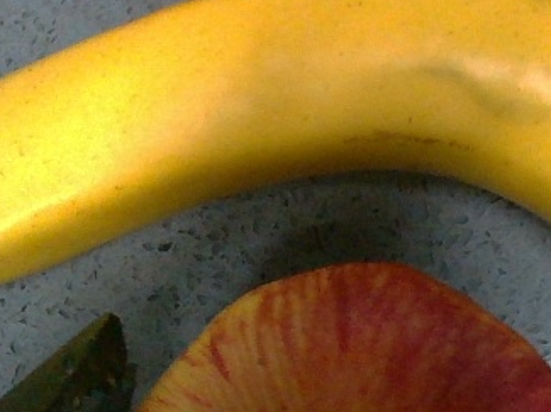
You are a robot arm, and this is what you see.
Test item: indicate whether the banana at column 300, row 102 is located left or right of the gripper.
left
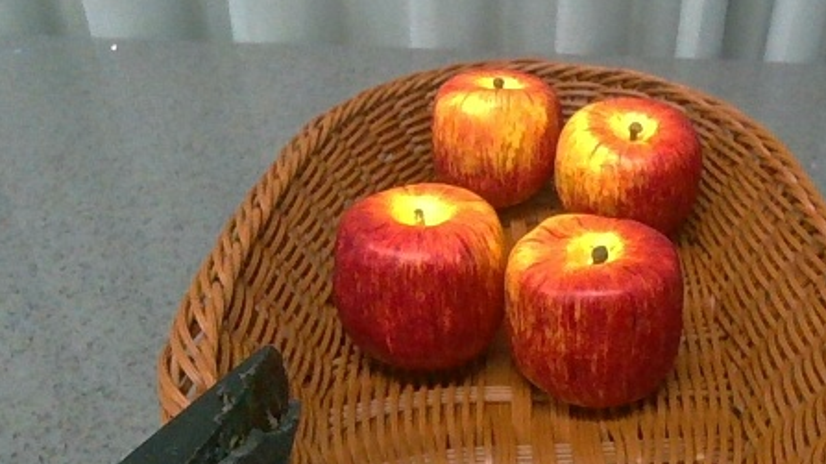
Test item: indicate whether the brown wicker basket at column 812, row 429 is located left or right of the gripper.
right
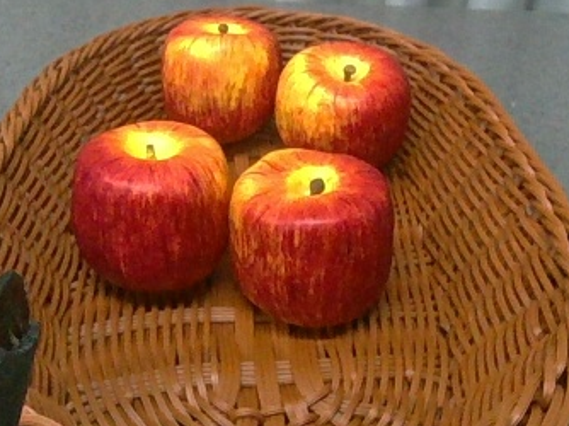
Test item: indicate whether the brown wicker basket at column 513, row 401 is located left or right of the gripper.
right
